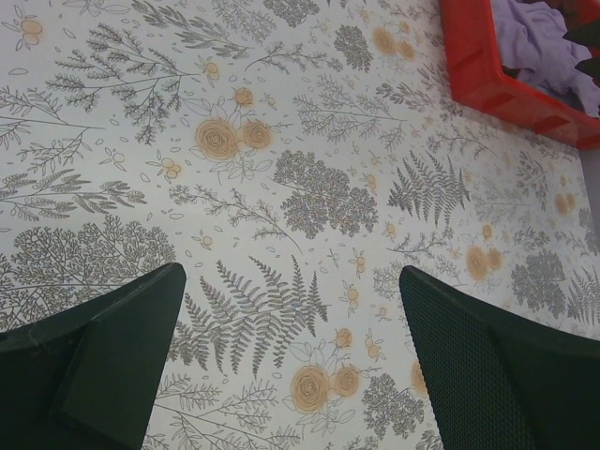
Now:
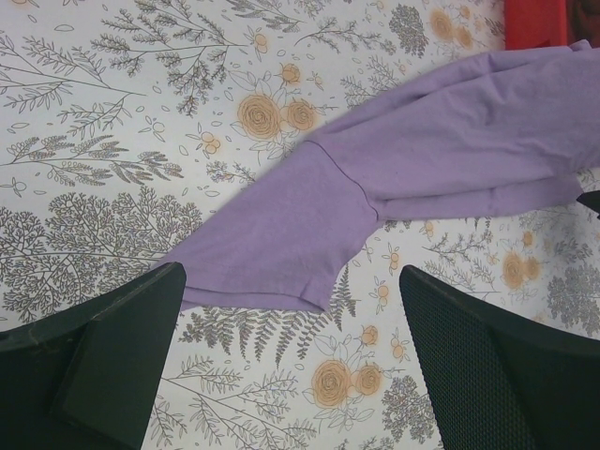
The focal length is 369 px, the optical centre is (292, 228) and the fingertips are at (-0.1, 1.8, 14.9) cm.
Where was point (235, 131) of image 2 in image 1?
[194, 155]
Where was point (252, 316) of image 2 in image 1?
[226, 330]
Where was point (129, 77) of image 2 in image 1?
[86, 112]
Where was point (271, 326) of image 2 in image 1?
[245, 338]
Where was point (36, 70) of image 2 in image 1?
out of view
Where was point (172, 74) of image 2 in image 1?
[129, 106]
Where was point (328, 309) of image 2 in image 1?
[300, 316]
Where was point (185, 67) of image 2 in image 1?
[140, 98]
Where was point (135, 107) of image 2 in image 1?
[94, 140]
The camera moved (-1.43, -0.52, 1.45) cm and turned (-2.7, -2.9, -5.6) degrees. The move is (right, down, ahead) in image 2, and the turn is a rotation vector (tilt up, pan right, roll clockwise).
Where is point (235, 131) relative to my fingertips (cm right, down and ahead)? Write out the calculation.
In image 1: (194, 155)
Lens distortion: small
With the camera's turn undone = (194, 155) rotated by (2.7, 2.9, 5.6) degrees = (221, 129)
Disparity in x = 221 − 235 = -14 px
Pixels from centre = 221 − 292 = -71 px
Depth = (focal length × move right − pixels from centre × move ahead) / disparity = (369 × (-1.43) − (-71) × 1.45) / (-14) = (-527.67 − (-102.95)) / (-14) = -424.72 / (-14) = 30.3 cm
Right of the camera = (x − centre x) × depth / focal length = (235 − 292) × 30.3 / 369 = -4.7 cm
Down from the camera = (y − centre y) × depth / focal length = (131 − 228) × 30.3 / 369 = -8.0 cm
From the fingertips = (right, down, depth) − fingertips = (-4.7, -8.0, 30.3) − (-0.1, 1.8, 14.9) = (-4.6, -9.8, 15.4) cm
Would closing now pinch that exact spot? no
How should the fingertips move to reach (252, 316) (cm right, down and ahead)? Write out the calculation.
In image 1: (226, 330)
Lens distortion: small
With the camera's turn undone = (226, 330) rotated by (2.7, 2.9, 5.6) degrees = (237, 305)
Disparity in x = 237 − 252 = -15 px
Pixels from centre = 237 − 292 = -55 px
Depth = (focal length × move right − pixels from centre × move ahead) / disparity = (369 × (-1.43) − (-55) × 1.45) / (-15) = (-527.67 − (-79.75)) / (-15) = -447.92 / (-15) = 29.9 cm
Right of the camera = (x − centre x) × depth / focal length = (252 − 292) × 29.9 / 369 = -3.2 cm
Down from the camera = (y − centre y) × depth / focal length = (316 − 228) × 29.9 / 369 = 7.1 cm
From the fingertips = (right, down, depth) − fingertips = (-3.2, 7.1, 29.9) − (-0.1, 1.8, 14.9) = (-3.1, 5.3, 15.0) cm
Would closing now pinch that exact spot? no
